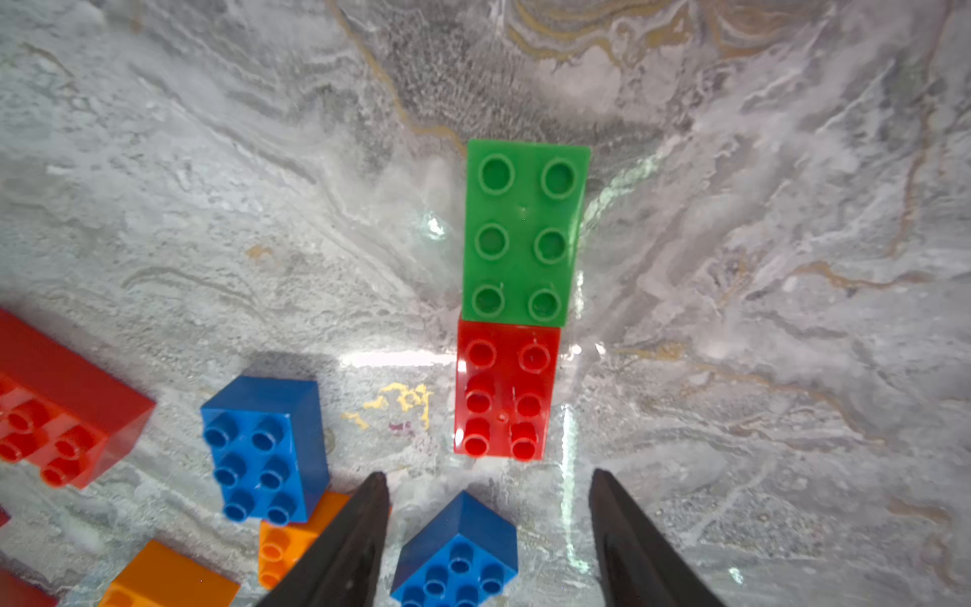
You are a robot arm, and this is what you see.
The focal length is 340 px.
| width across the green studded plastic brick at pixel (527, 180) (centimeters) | 3.0 |
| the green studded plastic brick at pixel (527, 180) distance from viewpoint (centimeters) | 8.9 |
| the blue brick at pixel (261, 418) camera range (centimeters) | 11.9 |
